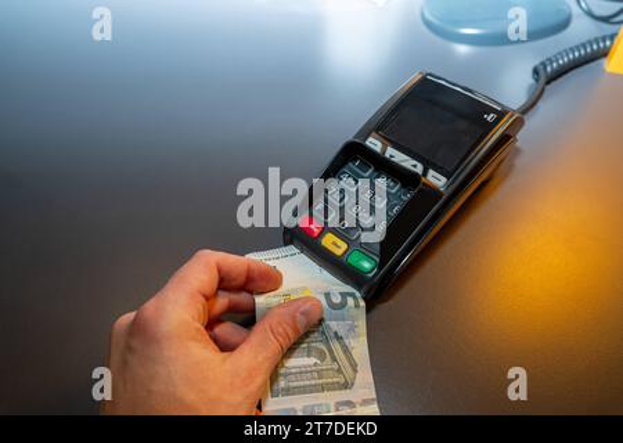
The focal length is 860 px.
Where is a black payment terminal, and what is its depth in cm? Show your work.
Pixel: (400, 179)
Edge pixels: (317, 262), (483, 96)
Size in pixels = sqrt((483 - 317)**2 + (262 - 96)**2) = 235 px
True size ~ 15.5 cm
Depth = focal length * true size / size in pixels = 860 * 15.5 / 235 = 56.7 cm
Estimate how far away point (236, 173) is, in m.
0.61
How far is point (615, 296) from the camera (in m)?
0.55
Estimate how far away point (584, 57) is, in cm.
68.8
